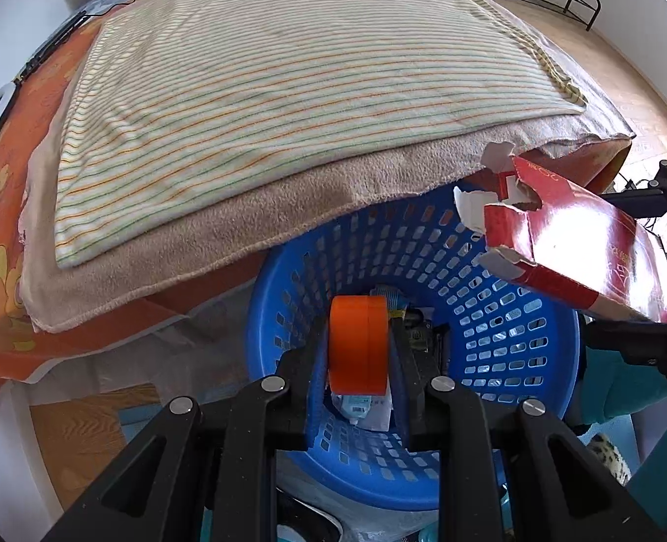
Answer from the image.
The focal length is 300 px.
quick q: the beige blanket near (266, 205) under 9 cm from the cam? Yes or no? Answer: no
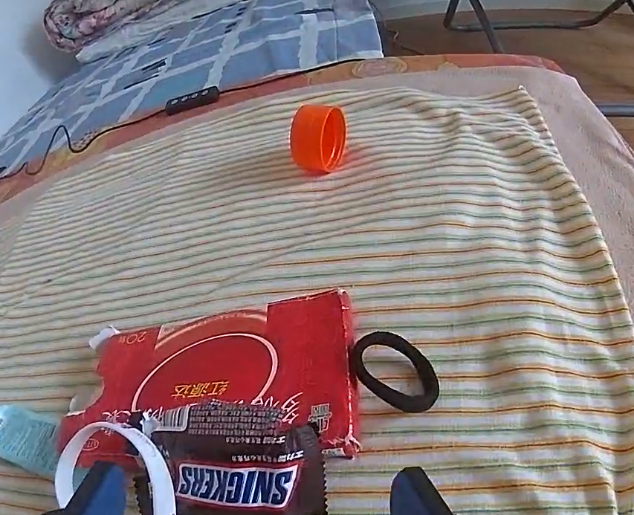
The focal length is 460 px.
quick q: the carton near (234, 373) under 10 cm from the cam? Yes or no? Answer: no
